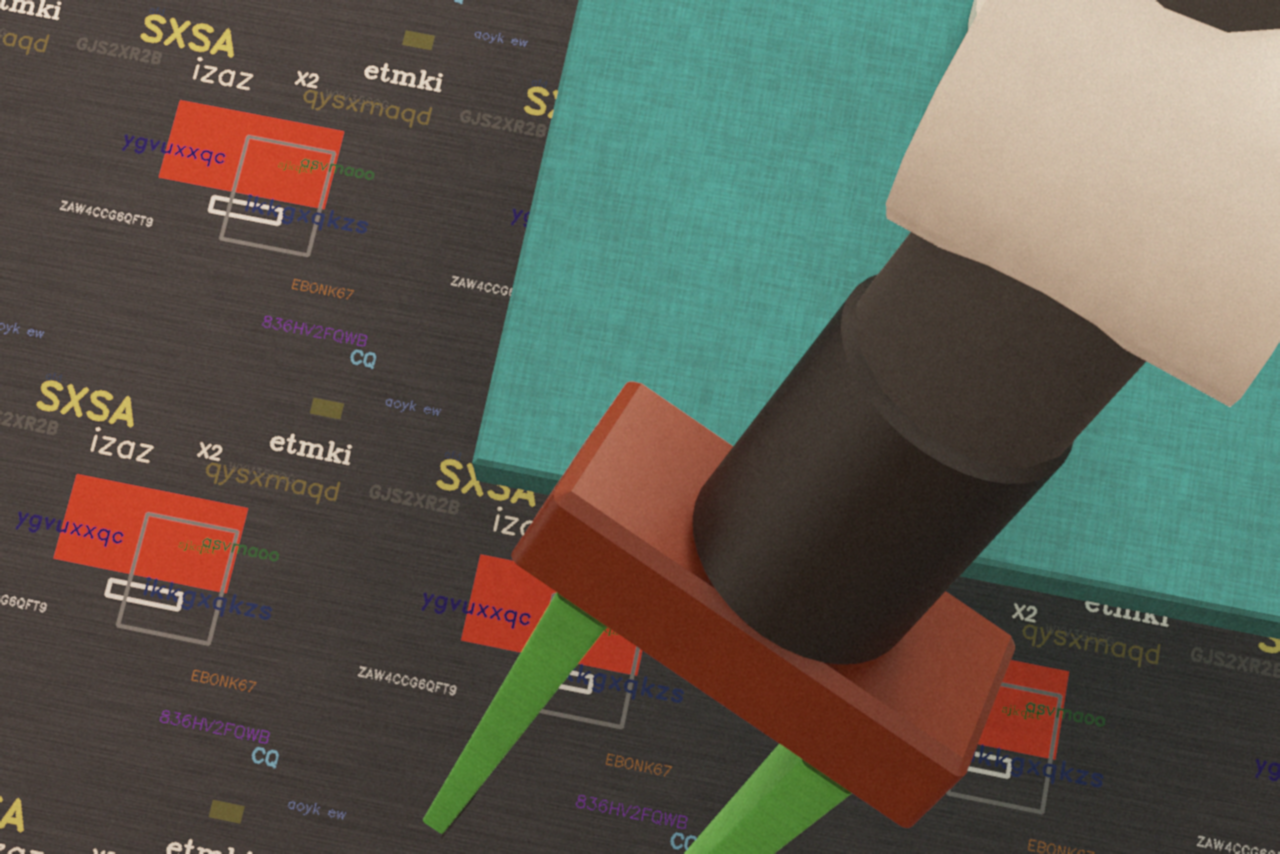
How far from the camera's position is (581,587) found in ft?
1.97

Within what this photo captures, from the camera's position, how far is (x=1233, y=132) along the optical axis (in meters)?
0.47

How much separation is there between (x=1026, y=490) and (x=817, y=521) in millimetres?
47

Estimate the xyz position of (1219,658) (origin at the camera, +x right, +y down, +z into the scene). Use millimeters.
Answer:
(425, 170, 1831)

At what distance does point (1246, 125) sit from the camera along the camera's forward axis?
1.540 feet

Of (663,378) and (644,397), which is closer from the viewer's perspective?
(644,397)

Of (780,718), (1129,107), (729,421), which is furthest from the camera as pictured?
(729,421)

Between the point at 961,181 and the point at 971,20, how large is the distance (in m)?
0.52

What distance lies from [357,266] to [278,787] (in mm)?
402

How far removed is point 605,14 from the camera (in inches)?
39.55

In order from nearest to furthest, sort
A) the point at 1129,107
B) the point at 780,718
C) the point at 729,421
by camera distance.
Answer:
the point at 1129,107
the point at 780,718
the point at 729,421

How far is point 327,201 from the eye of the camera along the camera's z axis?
6.330 ft

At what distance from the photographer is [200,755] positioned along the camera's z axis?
1.81m

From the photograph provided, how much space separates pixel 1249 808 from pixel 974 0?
0.97m

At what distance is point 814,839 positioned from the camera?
1.79 meters

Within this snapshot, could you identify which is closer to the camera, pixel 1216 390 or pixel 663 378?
pixel 1216 390

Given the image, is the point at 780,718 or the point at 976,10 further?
the point at 976,10

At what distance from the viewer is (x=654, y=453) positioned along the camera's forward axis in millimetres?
608

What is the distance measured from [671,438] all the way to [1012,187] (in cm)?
15.4

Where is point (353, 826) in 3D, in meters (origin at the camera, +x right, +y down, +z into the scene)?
(-0.206, 0.287, 1.794)

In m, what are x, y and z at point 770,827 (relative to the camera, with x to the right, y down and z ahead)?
(0.033, 0.103, 0.639)

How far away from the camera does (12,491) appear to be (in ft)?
6.12

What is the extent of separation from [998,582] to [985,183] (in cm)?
49.8
